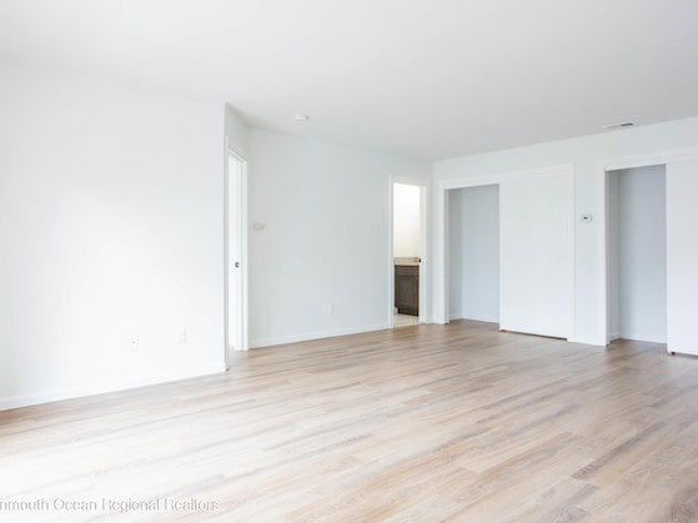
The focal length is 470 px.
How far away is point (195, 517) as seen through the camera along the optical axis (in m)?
1.99

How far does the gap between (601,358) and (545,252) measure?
1.77m

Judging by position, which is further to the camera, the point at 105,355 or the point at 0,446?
the point at 105,355

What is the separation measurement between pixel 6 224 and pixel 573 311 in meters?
6.16

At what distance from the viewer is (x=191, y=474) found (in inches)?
93.6

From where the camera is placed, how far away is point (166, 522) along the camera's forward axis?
1952 millimetres

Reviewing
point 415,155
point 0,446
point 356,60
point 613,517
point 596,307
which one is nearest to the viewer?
point 613,517

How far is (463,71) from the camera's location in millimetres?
3798

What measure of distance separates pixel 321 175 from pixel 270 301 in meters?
1.81

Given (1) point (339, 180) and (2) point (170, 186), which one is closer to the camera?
(2) point (170, 186)

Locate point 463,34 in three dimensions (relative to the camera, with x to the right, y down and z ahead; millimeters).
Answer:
(755, -1499, 3136)

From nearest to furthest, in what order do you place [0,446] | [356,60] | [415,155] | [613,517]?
[613,517] → [0,446] → [356,60] → [415,155]

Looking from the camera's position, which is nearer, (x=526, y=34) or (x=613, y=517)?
(x=613, y=517)

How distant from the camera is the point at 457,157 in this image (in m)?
7.35

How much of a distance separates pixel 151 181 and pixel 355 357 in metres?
2.72

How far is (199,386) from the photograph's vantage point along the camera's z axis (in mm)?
3965

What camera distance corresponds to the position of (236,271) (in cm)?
539

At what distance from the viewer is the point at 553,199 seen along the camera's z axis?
6377 millimetres

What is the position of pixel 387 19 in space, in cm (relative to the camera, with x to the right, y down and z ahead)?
(24, -150, 293)

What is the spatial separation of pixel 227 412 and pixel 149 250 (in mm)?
1630

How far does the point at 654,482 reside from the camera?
2377 mm

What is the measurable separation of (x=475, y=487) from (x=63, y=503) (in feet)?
6.30

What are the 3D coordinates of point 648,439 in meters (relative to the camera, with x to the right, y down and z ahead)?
(1.80, 1.08, 2.91)
